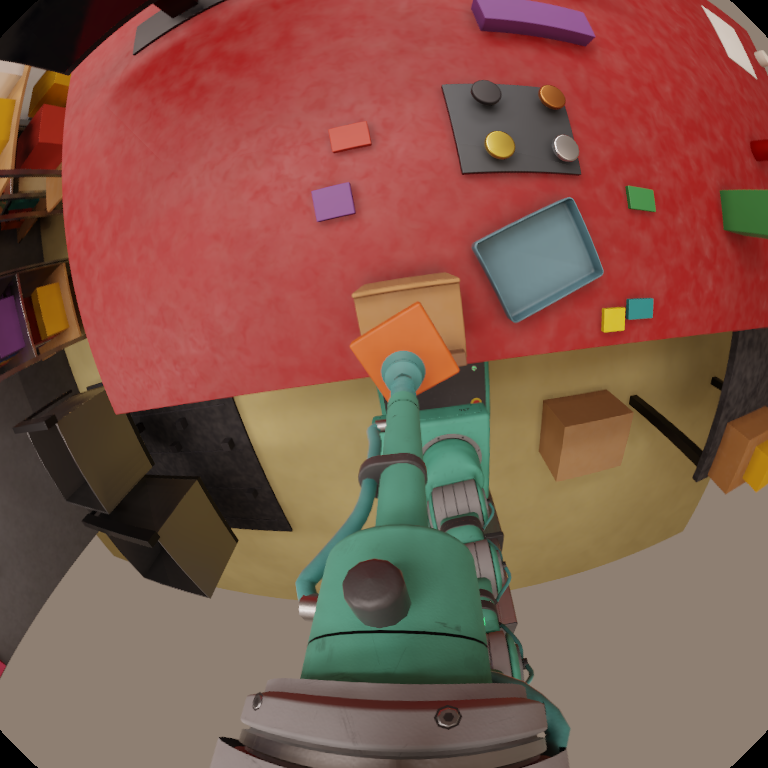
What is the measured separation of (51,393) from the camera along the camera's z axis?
1.52m

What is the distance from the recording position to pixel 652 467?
5.801 ft

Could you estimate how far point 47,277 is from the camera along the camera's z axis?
3.811 ft

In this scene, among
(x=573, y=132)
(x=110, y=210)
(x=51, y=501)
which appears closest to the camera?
(x=573, y=132)

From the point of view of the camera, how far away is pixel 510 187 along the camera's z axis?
0.45 meters

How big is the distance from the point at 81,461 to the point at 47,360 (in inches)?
63.18

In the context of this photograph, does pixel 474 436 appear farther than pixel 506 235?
Yes

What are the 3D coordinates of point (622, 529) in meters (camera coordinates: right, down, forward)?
(2.198, 1.341, 2.058)

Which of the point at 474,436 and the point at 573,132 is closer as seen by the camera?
the point at 573,132

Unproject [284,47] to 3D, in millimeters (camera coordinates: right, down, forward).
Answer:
(-200, -677, 336)

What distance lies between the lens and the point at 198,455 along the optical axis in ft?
6.25

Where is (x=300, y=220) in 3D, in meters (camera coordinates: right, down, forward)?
(-0.152, -0.297, 0.499)

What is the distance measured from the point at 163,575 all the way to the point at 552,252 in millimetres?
2319

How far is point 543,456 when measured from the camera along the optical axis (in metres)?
1.65

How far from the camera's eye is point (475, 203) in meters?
0.47

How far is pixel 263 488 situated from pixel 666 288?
2299 millimetres

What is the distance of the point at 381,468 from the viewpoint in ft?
0.39

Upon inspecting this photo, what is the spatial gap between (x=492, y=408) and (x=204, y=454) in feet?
6.25

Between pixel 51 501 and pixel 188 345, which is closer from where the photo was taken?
pixel 188 345

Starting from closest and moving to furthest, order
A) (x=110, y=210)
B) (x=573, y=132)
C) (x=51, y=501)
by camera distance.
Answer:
(x=573, y=132) < (x=110, y=210) < (x=51, y=501)

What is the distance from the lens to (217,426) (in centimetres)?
178.5

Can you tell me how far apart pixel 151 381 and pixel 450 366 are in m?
0.78

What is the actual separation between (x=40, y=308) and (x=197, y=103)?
1.89 m
